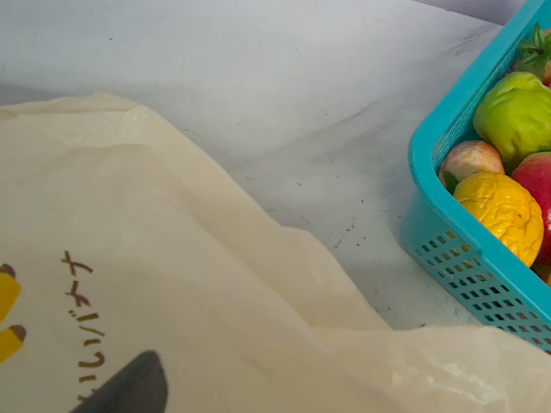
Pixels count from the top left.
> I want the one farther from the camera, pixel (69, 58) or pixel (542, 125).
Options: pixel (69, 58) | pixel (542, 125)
pixel (69, 58)
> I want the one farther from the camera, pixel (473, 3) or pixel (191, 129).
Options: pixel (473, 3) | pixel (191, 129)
pixel (473, 3)
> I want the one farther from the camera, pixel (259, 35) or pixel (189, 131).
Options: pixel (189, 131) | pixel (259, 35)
pixel (259, 35)
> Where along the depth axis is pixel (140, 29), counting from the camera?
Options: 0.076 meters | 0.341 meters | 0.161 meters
0.341 meters
